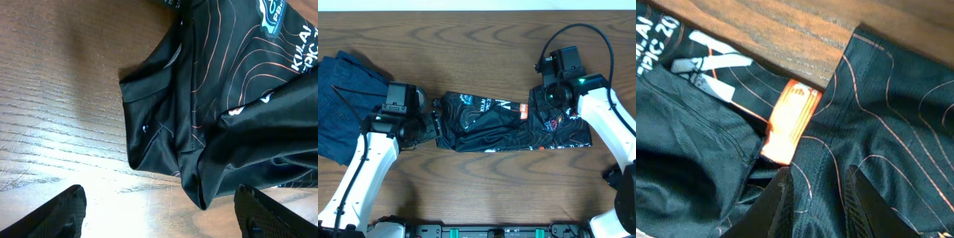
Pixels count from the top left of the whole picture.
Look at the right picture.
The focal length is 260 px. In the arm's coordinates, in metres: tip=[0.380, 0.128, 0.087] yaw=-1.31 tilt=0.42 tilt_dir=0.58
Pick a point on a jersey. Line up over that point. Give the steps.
Jersey: at (926, 141)
Spot straight below the gripper: (833, 143)
Offset right in the image ≈ 0.056 m
Offset up in the image ≈ 0.003 m
Image right, in the arm's axes = (cos(yaw), sin(yaw)) = (cos(-1.31), sin(-1.31)) = (0.258, -0.966)
Image up, in the arm's axes = (-sin(yaw), cos(yaw)) = (0.966, 0.258)
Move = offset right × image right + offset up × image up = 0.056 × (0.258, -0.966) + 0.003 × (0.966, 0.258) = (0.017, -0.053) m
Goal = tip + move = (0.380, 0.128) + (0.017, -0.053) = (0.397, 0.075) m
Length of the move = √(0.017² + (-0.053)²) = 0.056 m
Lined up before moving (within 0.02 m)? 0.056 ≥ 0.02, so no
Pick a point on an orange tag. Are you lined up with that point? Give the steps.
Orange tag: at (791, 121)
Spot straight below the gripper: (833, 143)
Offset right in the image ≈ -0.028 m
Offset up in the image ≈ 0.012 m
Image right, in the arm's axes = (cos(yaw), sin(yaw)) = (cos(-1.31), sin(-1.31)) = (0.258, -0.966)
Image up, in the arm's axes = (-sin(yaw), cos(yaw)) = (0.966, 0.258)
Move = offset right × image right + offset up × image up = -0.028 × (0.258, -0.966) + 0.012 × (0.966, 0.258) = (0.004, 0.030) m
Goal = tip + move = (0.380, 0.128) + (0.004, 0.030) = (0.384, 0.158) m
Length of the move = √(0.004² + 0.030²) = 0.030 m
Lined up (within 0.02 m)? 0.030 ≥ 0.02, so no
